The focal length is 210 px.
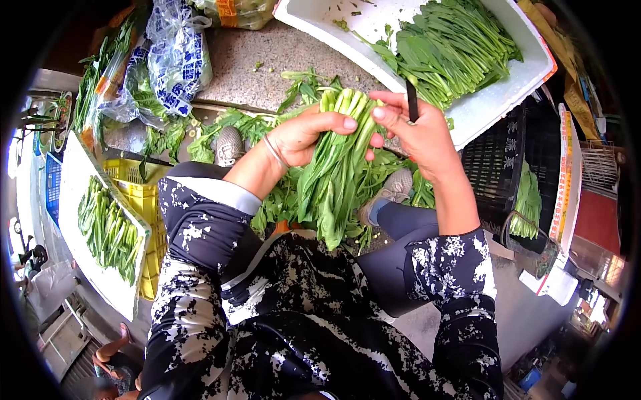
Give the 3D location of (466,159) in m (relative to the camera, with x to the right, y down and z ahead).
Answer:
(0.506, -0.172, 0.572)

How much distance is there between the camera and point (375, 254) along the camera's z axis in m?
0.426

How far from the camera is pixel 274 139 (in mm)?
234

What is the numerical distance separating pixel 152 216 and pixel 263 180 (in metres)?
0.425

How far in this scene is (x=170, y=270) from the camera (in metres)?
0.192

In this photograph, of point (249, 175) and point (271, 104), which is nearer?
point (249, 175)

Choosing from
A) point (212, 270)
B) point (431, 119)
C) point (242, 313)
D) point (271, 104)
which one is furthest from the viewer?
point (271, 104)

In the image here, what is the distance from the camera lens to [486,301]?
200 mm

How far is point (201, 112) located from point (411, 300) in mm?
862

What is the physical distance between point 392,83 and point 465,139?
218mm

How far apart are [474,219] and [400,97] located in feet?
0.575

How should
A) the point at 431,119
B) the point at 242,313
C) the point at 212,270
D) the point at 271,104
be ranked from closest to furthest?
1. the point at 431,119
2. the point at 212,270
3. the point at 242,313
4. the point at 271,104

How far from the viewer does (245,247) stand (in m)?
0.340

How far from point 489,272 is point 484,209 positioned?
340 millimetres

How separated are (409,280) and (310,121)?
12.31 inches

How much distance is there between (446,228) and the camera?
23.4 cm

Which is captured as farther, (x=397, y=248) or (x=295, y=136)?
(x=397, y=248)

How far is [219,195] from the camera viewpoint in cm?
22.8

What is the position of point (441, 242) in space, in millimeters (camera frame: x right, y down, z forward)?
(168, 46, 252)

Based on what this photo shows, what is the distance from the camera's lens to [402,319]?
3.303ft

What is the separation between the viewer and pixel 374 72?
36.6 centimetres

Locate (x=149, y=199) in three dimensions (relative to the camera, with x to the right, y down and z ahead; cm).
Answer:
(-44.9, -2.4, 39.4)

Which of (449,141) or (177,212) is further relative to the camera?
(177,212)
